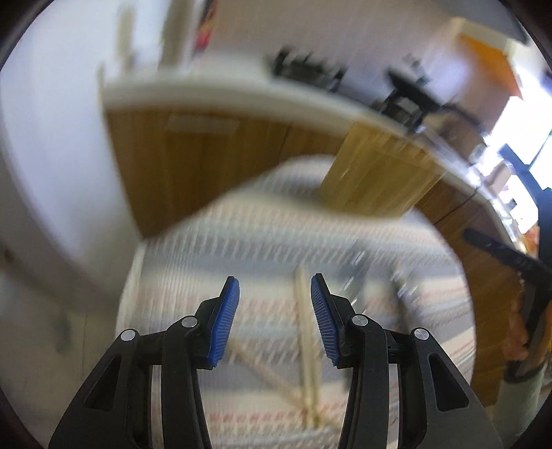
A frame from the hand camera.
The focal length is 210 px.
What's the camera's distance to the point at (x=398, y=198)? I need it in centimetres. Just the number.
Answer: 30.3
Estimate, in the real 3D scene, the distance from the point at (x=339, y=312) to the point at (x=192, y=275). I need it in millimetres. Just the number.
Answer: 184
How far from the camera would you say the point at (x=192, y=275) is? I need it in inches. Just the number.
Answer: 8.7
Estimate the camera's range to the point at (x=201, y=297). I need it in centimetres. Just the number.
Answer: 21.0
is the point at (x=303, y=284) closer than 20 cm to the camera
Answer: no
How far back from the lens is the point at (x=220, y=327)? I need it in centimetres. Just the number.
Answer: 8.0
